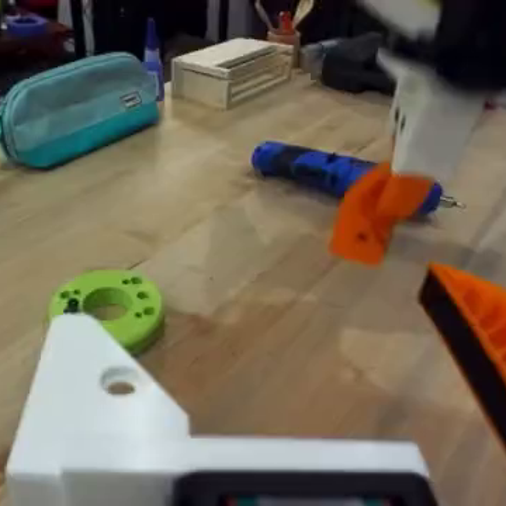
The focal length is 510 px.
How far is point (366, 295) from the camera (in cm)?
44.2
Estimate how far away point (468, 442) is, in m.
0.331
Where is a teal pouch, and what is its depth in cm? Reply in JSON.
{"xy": [75, 104], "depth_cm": 63.1}
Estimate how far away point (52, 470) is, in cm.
8.6
